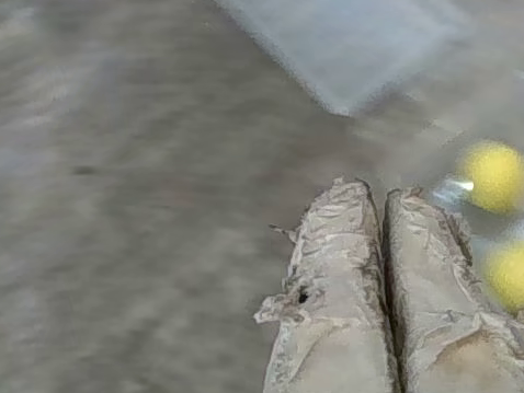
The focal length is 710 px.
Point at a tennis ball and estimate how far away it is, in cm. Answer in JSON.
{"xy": [497, 169], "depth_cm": 66.6}
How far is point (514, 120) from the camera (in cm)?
74.0
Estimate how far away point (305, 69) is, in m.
0.785
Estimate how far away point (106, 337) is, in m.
0.706
